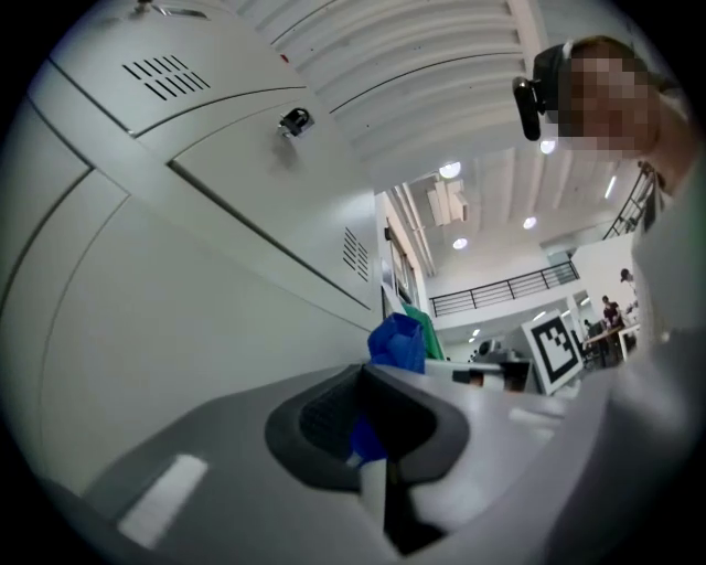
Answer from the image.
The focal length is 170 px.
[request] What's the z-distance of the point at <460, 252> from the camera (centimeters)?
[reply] Close to 550.9 centimeters.
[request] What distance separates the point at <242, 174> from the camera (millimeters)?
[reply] Roughly 98 millimeters from the viewpoint.
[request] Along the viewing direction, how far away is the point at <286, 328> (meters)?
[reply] Its depth is about 0.109 meters.
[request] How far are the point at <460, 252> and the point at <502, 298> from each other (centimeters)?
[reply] About 220.5 centimeters, straight-line.
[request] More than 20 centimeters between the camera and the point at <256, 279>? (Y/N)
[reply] N
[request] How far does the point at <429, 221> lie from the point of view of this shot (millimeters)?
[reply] Close to 4667 millimeters.
